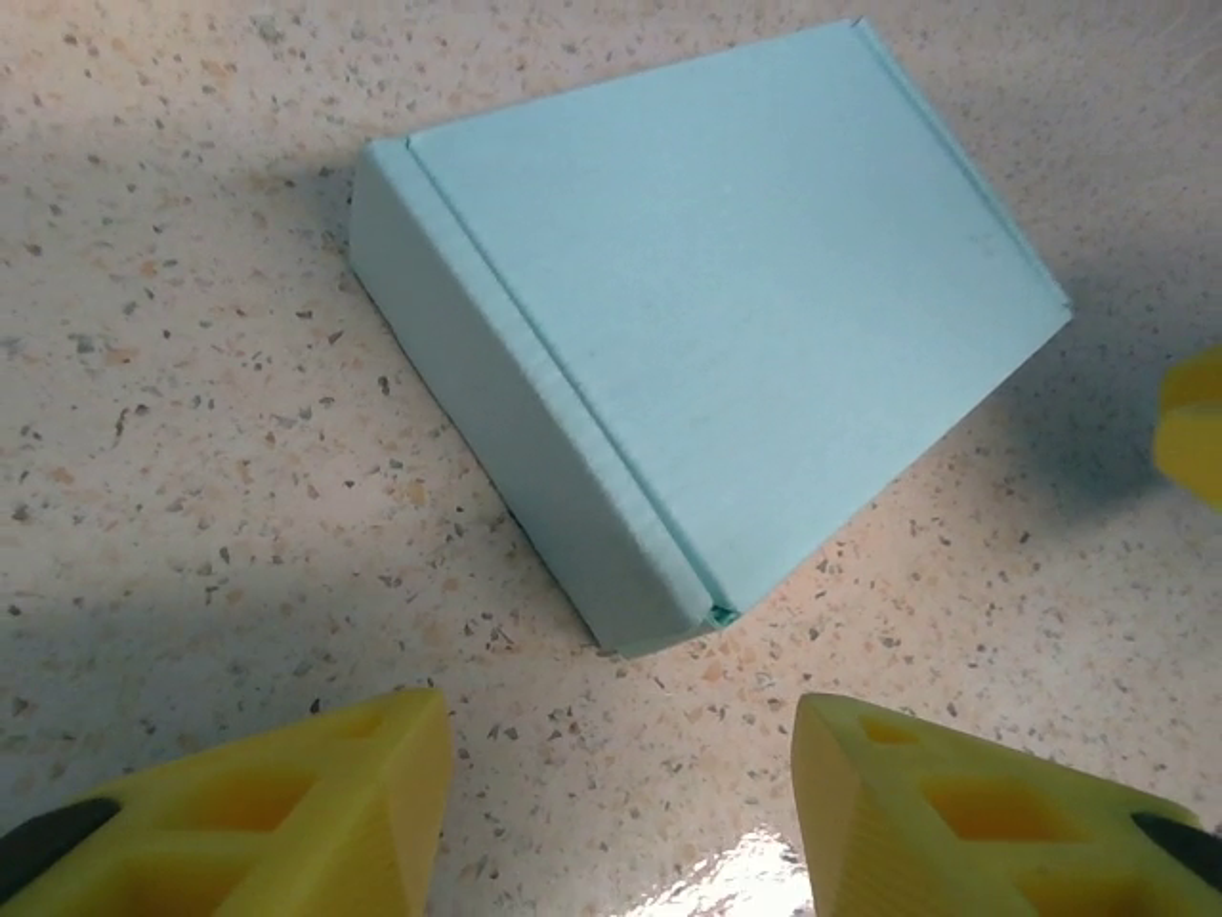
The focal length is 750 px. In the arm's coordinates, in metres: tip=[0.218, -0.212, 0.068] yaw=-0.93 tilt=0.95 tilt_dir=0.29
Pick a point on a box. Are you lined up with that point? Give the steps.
Box: pixel (707, 344)
Going straight down, the gripper lands at: (492, 744)
Gap right in the picture ~ 0.025 m
Gap up in the picture ~ 0.070 m
Picture right, in the arm's axes = (cos(yaw), sin(yaw)) = (cos(-0.93), sin(-0.93)) = (0.598, -0.802)
Picture up, in the arm's axes = (-sin(yaw), cos(yaw)) = (0.802, 0.598)
Move = gap right * picture right + gap up * picture up = 0.025 * (0.598, -0.802) + 0.070 * (0.802, 0.598) = (0.071, 0.022) m
New position = tip + move = (0.218, -0.212) + (0.071, 0.022) = (0.289, -0.190) m
Distance to move = sqrt(0.071**2 + 0.022**2) = 0.074 m
Lined up (within 0.02 m)? 0.074 >= 0.02, so no
